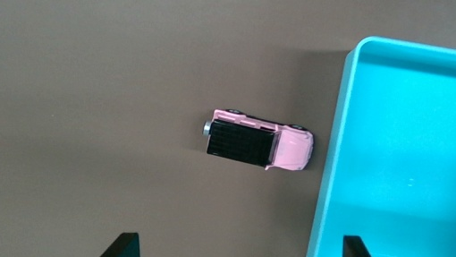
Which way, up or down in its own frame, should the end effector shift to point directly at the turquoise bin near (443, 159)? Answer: In the gripper's frame, the vertical direction toward the turquoise bin near (443, 159) is down.
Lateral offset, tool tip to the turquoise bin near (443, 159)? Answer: 23.2 cm to the right.
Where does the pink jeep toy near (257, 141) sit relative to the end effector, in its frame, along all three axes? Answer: 0.3 cm to the right, 0.4 cm up and 22.9 cm forward in the hand's frame.
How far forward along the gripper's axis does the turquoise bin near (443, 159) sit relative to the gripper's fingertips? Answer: 25.8 cm.
